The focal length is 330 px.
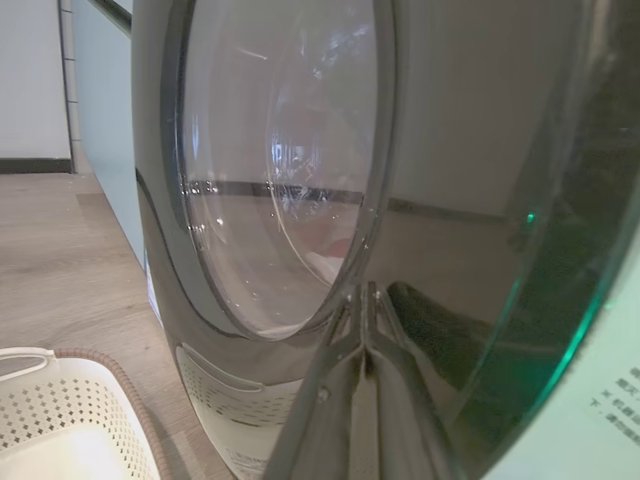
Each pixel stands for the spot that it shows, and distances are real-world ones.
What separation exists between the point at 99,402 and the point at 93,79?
648 mm

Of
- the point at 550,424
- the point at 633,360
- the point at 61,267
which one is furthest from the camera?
the point at 61,267

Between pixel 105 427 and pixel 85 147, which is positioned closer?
pixel 105 427

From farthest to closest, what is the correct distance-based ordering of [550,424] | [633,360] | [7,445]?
[7,445]
[550,424]
[633,360]

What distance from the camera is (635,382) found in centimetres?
10.0

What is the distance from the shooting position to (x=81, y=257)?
2.561 ft

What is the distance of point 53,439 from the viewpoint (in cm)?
46.8

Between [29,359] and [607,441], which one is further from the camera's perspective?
[29,359]

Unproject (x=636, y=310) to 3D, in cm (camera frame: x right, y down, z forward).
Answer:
(11.1, 2.5, 9.8)

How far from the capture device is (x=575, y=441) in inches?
4.69

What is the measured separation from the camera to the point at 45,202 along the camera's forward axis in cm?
89.9

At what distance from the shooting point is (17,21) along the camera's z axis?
2.578 feet

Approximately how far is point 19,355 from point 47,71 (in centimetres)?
81.1

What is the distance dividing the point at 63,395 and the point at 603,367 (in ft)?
1.905

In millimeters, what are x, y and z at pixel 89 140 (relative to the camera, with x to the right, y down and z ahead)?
(-583, -254, 880)

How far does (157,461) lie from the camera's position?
0.362m

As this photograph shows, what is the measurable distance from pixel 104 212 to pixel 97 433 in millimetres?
631

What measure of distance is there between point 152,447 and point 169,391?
0.220 meters

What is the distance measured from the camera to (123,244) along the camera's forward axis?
33.61 inches

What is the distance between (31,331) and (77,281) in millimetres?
140

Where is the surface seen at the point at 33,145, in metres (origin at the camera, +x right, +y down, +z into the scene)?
(-0.786, -0.262, 0.953)

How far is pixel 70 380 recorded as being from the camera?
0.444 meters

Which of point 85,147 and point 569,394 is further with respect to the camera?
point 85,147
